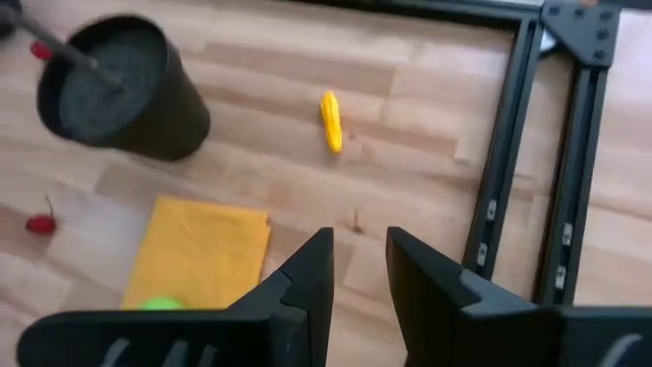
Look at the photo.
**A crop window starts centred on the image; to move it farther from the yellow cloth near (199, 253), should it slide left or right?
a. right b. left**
a

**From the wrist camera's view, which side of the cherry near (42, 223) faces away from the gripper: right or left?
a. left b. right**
a

